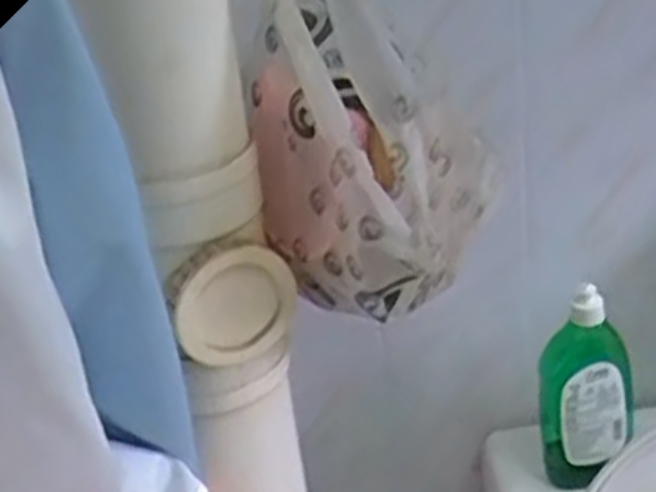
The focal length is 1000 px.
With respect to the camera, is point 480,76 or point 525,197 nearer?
point 480,76

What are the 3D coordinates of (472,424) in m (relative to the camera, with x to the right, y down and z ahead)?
(0.167, 0.206, 1.158)

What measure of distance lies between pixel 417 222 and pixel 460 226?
0.451ft

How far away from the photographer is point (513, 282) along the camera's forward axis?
3.496 ft

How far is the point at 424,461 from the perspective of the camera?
3.934 feet

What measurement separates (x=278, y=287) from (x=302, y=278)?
1.65 inches

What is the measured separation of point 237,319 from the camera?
71.7cm

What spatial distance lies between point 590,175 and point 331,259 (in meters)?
0.360

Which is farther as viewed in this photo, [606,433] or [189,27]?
[606,433]

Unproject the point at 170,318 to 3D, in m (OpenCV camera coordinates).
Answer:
(-0.105, 0.048, 0.674)

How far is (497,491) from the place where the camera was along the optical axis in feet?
3.261

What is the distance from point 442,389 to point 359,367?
3.83 inches

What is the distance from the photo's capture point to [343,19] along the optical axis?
0.654m

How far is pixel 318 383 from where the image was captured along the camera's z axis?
117.1cm

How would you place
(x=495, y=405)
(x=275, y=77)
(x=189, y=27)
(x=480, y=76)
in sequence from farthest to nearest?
1. (x=495, y=405)
2. (x=480, y=76)
3. (x=275, y=77)
4. (x=189, y=27)

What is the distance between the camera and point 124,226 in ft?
1.874

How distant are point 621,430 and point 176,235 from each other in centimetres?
48.8

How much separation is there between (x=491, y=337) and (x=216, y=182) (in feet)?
1.670

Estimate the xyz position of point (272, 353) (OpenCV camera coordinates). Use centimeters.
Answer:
(-4.3, 8.3, 77.9)

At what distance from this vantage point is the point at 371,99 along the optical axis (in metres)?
0.664

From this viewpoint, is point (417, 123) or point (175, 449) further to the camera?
point (175, 449)

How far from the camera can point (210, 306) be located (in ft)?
2.299

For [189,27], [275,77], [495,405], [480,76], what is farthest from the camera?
[495,405]
